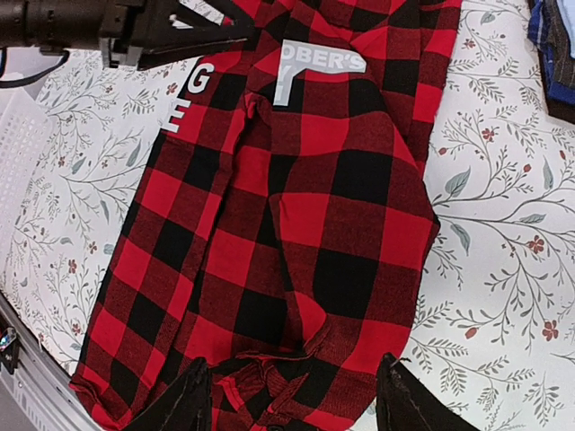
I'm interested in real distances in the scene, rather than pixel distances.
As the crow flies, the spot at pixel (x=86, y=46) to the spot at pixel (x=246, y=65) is 15.9 centimetres.
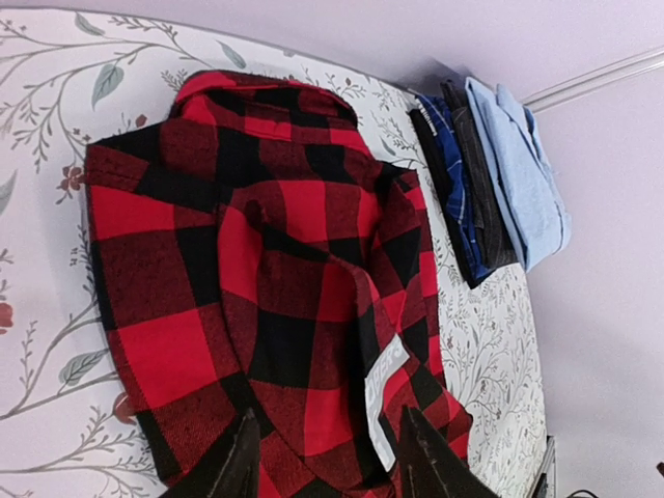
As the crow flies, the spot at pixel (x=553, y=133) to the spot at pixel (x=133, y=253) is 72.8 centimetres.
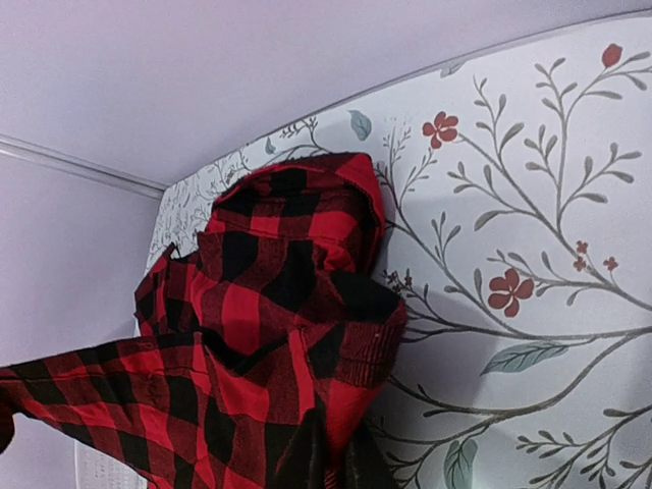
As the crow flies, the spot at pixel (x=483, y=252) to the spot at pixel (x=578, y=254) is 3.4 centimetres.
